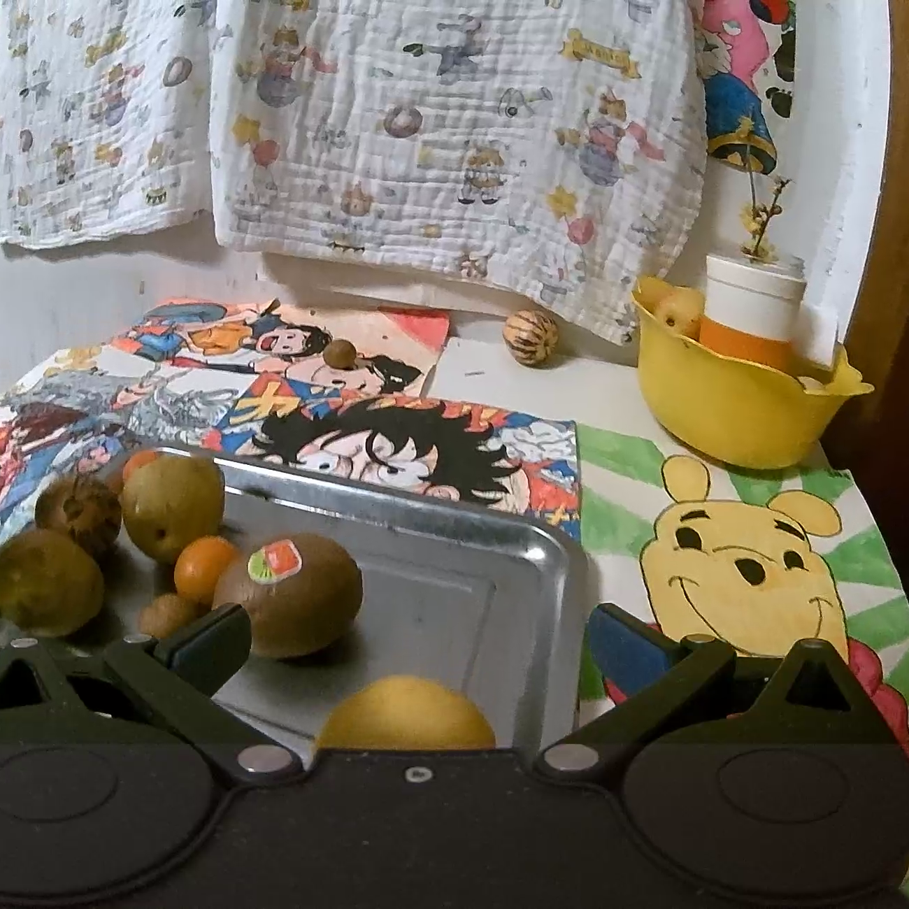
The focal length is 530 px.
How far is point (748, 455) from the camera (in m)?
0.331
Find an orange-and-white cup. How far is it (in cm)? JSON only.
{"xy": [753, 301], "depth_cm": 30.0}
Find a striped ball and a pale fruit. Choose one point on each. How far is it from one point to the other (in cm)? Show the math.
Striped ball: pixel (527, 333), depth ≈ 46.1 cm
Pale fruit: pixel (399, 711), depth ≈ 14.2 cm
Difference in the image plane ≈ 22.9 cm
Depth difference = 46.1 - 14.2 = 31.9 cm
Straight-line distance = sqrt(difference in the image plane^2 + depth difference^2) = sqrt(22.9^2 + 31.9^2) = 39.3 cm
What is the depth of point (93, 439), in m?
0.343
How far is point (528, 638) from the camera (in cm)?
22.9
